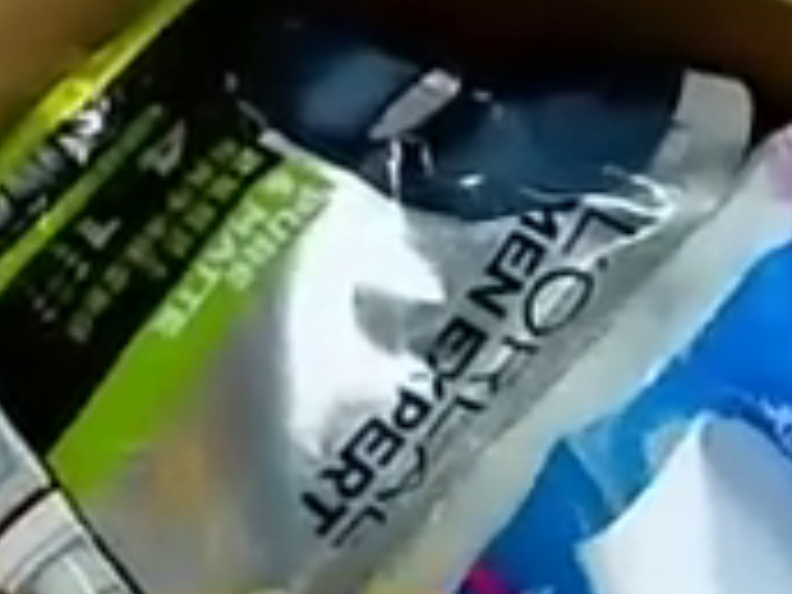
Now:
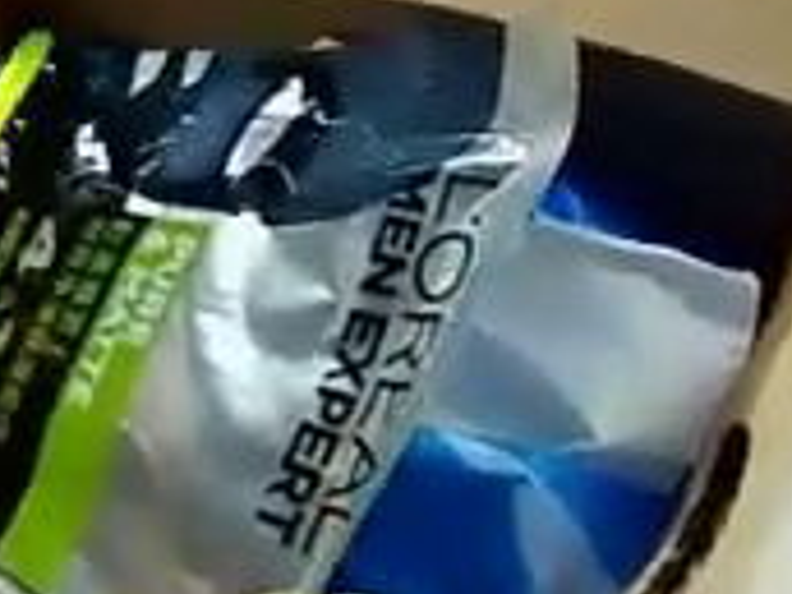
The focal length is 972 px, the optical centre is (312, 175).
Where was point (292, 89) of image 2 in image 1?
moved
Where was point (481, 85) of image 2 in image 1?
moved
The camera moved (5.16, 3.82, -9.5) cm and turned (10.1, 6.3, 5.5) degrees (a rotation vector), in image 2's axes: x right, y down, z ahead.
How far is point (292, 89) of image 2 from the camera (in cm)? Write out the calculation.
In image 1: it moved, so can't triangulate
Depth ≈ 19.0 cm
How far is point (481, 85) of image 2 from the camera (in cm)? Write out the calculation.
In image 1: it moved, so can't triangulate
Depth ≈ 16.2 cm
